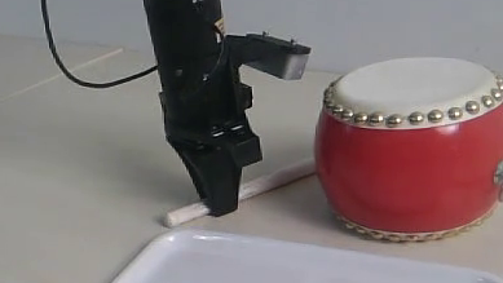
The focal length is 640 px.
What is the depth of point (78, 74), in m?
1.01
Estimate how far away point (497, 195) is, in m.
0.46
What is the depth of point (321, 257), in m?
0.47
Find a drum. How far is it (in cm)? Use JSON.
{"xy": [415, 136], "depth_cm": 42.7}
